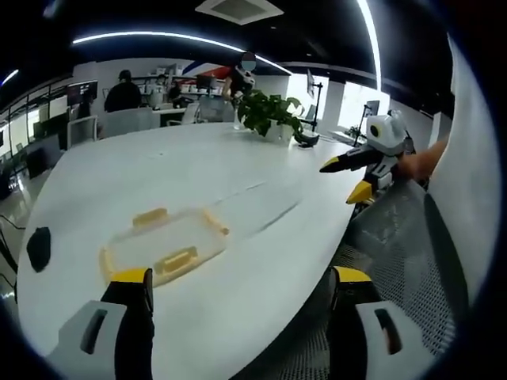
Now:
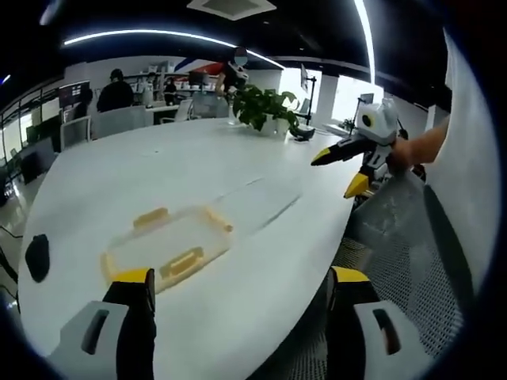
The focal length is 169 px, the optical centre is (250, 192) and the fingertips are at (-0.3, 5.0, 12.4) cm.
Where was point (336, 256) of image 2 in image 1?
[331, 263]
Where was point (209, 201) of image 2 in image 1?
[208, 204]
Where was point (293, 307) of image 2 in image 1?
[284, 310]
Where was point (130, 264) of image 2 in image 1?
[129, 262]
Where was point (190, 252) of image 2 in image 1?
[184, 251]
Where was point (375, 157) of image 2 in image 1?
[380, 167]
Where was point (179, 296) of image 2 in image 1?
[174, 294]
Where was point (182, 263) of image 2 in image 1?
[176, 260]
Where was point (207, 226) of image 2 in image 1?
[204, 228]
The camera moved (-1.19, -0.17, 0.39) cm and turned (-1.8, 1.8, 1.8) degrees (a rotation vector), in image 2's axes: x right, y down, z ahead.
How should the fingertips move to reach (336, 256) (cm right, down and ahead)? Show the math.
Match in image 1: (331, 263)
Lens distortion: significant, but it mostly cancels in the depth
With the camera's turn undone = (331, 263) rotated by (1.8, -1.8, -1.8) degrees = (326, 253)
Parallax in x = 326 - 336 = -10 px
Pixels from centre = 326 - 250 = 76 px
Depth = (focal length * move right - pixels from centre * move ahead) / parallax = (169 * (-1.19) - 76 * 0.39) / (-10) = (-201.11 - 29.64) / (-10) = -230.75 / (-10) = 23.1 cm
Right of the camera ≈ 13.9 cm
Down from the camera ≈ 10.4 cm
Offset = (right, down, depth) - fingertips = (13.9, 10.4, 23.1) - (-0.3, 5.0, 12.4) = (14.2, 5.4, 10.7) cm
Between the fingers? no
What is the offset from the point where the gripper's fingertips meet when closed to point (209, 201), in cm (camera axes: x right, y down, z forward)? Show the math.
Match in image 1: (208, 204)
Lens distortion: small
With the camera's turn undone = (208, 204) rotated by (1.8, -1.8, -1.8) degrees = (203, 200)
Parallax in x = 203 - 209 = -6 px, too small to triangulate
Estimated depth ≈ 31.2 cm
Right of the camera ≈ -7.7 cm
Down from the camera ≈ 1.8 cm
Offset = (right, down, depth) - fingertips = (-7.7, 1.8, 31.2) - (-0.3, 5.0, 12.4) = (-7.4, -3.2, 18.8) cm
Between the fingers? no
